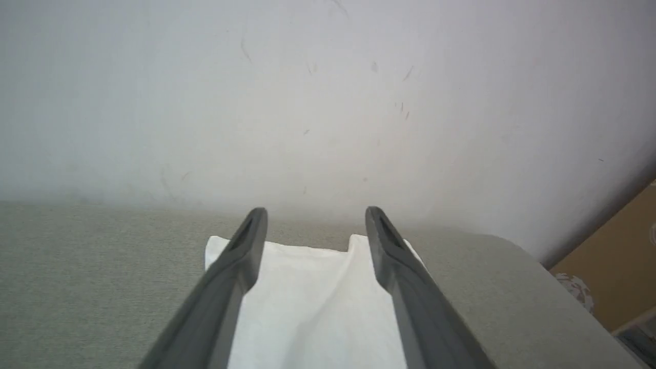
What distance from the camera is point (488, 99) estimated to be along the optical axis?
478 millimetres

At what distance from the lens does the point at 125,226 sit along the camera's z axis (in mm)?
320

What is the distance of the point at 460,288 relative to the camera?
0.353 meters

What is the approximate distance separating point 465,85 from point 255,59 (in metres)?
0.364

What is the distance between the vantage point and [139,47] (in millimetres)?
320

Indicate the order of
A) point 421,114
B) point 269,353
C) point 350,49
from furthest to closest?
point 421,114
point 350,49
point 269,353

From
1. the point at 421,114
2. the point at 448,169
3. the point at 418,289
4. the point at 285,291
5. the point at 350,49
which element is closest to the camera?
the point at 418,289

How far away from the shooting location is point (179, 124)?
0.391 metres

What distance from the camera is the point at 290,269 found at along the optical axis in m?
0.304

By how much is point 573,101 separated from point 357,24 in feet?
1.693

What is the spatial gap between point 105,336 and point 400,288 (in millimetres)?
280

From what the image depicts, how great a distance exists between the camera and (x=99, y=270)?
261 millimetres

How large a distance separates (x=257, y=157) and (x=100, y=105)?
234 millimetres

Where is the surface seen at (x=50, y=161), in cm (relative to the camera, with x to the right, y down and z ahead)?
(-43.5, -2.6, 38.1)

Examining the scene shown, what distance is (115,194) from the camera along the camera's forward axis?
1.439ft

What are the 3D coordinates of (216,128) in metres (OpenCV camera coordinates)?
(-0.176, -0.079, 0.407)

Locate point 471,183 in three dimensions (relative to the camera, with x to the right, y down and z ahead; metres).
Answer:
(0.354, 0.014, 0.608)

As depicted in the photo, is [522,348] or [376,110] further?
[376,110]

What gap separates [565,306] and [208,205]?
63.9 cm

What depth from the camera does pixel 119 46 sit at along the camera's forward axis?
1.034 ft

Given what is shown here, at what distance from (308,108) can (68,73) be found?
32.9cm

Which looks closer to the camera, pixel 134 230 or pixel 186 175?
pixel 134 230

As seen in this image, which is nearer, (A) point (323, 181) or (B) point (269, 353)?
(B) point (269, 353)
